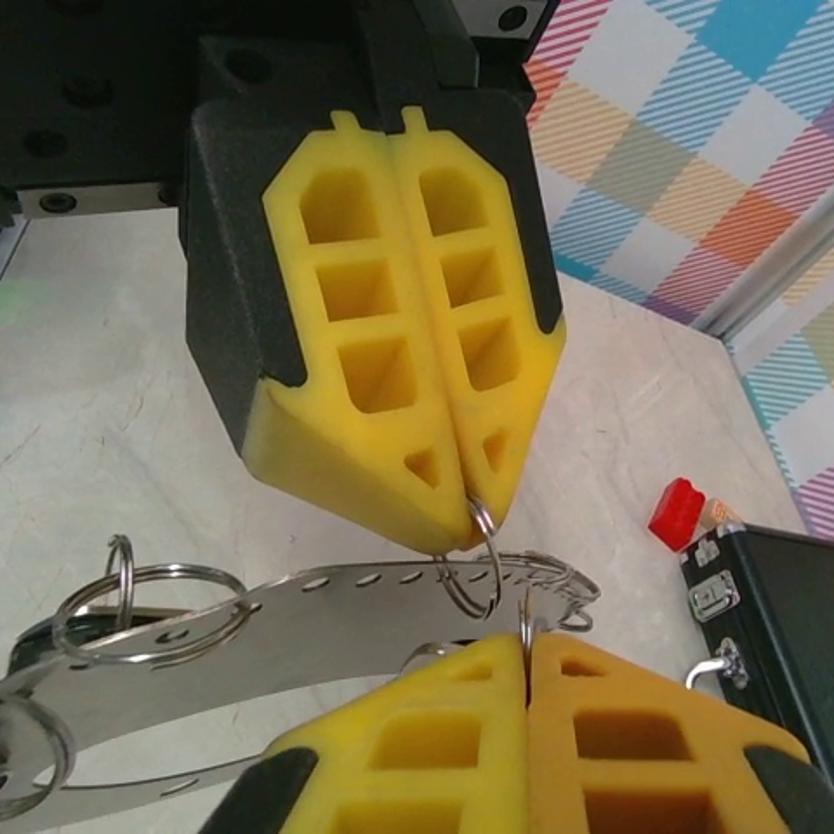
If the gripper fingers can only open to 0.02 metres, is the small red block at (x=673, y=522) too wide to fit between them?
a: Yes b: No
a
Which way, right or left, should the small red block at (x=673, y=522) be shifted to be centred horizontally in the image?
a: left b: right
a
